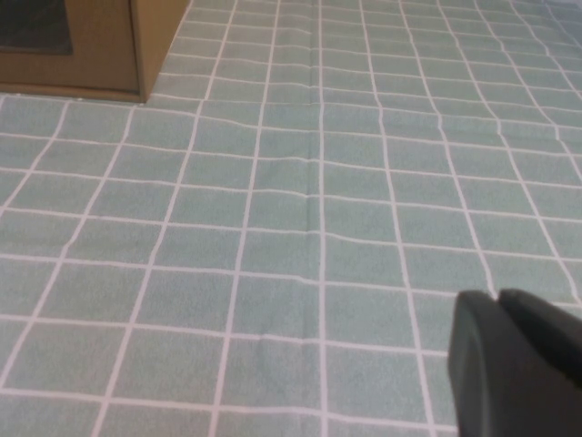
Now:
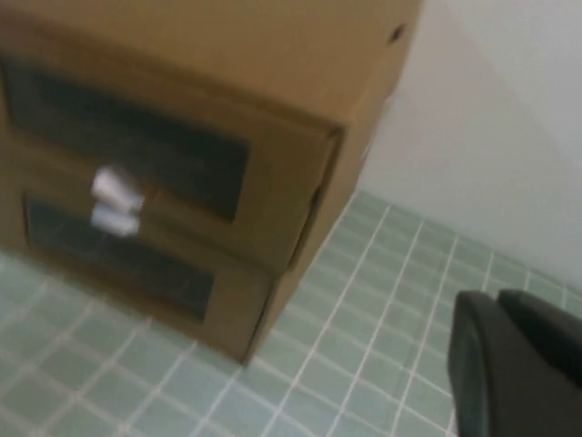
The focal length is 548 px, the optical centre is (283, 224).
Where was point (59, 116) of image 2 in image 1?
out of view
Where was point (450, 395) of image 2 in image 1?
[363, 71]
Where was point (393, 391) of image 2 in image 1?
[308, 82]
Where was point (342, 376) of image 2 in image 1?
[252, 84]
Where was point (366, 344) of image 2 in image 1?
[265, 61]
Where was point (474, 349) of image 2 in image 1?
on the gripper
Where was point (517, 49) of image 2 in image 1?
out of view
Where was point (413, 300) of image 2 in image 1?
[297, 26]
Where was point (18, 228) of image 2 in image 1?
out of view
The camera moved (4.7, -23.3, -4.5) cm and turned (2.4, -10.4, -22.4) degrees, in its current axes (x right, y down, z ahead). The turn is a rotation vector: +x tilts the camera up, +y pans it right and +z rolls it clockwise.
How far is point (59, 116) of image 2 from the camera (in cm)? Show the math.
In image 1: out of view, so can't triangulate
Estimated depth ≈ 41.8 cm
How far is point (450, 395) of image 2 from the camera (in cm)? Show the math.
In image 1: (363, 71)
Lens distortion: small
Without the rotation = (363, 71) rotated by (-2.4, 10.4, 22.4) degrees = (516, 151)
Parallax in y = 151 - 395 = -244 px
Pixels from centre = 151 - 224 = -73 px
Depth = (focal length × move down - pixels from centre × move ahead) / parallax = (548 × (-23.3) - (-73) × (-4.5)) / (-244) = (-12768.4 - 328.5) / (-244) = -13096.9 / (-244) = 53.7 cm
